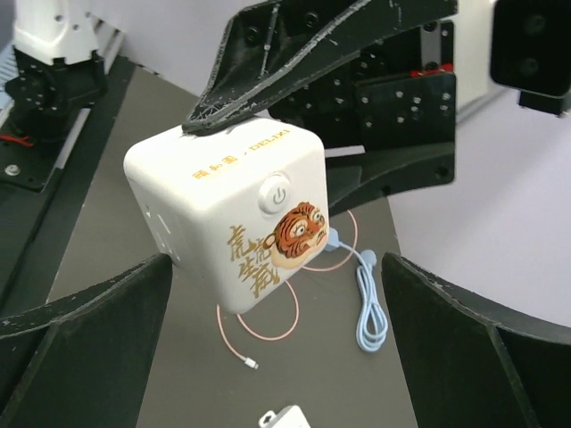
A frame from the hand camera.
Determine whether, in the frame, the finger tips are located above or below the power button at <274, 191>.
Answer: below
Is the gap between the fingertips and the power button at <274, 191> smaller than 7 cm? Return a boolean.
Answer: true
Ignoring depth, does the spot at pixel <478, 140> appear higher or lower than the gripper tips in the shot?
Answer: higher
